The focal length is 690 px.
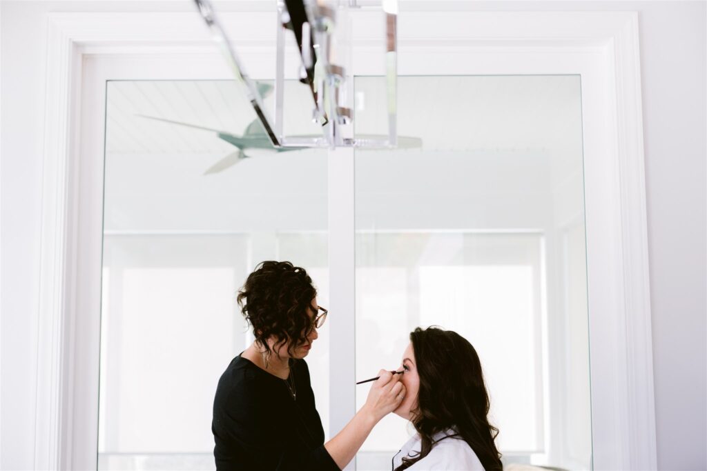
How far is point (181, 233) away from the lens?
214 cm

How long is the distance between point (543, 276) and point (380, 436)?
0.70 m

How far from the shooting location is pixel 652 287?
2.08 meters

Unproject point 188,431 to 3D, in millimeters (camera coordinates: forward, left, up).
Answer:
(2113, 503, -599)

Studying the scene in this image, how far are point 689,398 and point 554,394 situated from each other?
0.39 m

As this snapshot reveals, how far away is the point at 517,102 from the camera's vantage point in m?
2.20

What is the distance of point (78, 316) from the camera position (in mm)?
2129

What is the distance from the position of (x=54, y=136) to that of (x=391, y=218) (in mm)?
1050

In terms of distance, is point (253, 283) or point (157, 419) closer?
point (253, 283)

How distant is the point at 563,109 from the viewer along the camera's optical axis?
220 centimetres

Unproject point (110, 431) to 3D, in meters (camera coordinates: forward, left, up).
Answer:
(2.12, 0.74, -0.60)

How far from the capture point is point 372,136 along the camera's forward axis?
85.7 inches

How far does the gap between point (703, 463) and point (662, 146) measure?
37.3 inches

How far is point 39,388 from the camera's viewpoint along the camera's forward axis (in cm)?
202

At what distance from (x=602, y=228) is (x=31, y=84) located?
1.81 metres

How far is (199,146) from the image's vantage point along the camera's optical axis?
2.18 metres

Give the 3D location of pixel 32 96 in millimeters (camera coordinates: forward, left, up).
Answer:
(2109, 977, 423)

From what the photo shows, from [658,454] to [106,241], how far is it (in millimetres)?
1788

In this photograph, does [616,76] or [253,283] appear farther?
[616,76]

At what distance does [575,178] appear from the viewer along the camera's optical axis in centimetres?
218

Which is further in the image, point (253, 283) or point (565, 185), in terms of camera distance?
point (565, 185)
